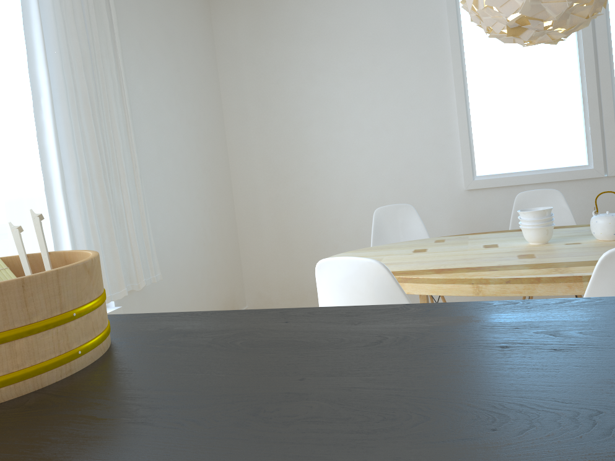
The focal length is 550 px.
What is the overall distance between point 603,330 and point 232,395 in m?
0.43

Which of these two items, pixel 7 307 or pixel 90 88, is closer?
pixel 7 307

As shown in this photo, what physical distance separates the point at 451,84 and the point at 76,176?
269 centimetres

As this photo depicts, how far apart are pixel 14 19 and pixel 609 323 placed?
288cm

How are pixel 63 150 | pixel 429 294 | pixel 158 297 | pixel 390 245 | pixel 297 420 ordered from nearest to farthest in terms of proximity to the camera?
pixel 297 420 < pixel 429 294 < pixel 63 150 < pixel 390 245 < pixel 158 297

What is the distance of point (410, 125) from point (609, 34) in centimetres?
144

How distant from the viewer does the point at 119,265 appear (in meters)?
2.90

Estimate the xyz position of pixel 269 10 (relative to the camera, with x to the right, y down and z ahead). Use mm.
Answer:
(-309, -1769, 4317)

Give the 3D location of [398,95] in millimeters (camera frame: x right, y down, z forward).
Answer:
(692, -1026, 4115)

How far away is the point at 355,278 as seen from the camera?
167cm

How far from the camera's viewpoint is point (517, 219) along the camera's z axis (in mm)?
3323

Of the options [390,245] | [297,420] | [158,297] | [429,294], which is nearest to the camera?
[297,420]

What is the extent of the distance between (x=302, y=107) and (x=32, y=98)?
7.29 ft

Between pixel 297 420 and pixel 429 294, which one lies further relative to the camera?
pixel 429 294

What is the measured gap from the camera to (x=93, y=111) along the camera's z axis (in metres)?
2.85

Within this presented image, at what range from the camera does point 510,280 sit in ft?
6.29

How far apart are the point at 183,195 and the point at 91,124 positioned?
1.10m

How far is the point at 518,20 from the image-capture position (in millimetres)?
2108

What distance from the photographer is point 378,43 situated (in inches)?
162

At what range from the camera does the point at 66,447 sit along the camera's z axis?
0.51 m

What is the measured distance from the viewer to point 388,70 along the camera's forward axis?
411cm

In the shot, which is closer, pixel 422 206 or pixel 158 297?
pixel 158 297

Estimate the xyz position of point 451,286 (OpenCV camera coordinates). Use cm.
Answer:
(52, 20, 202)
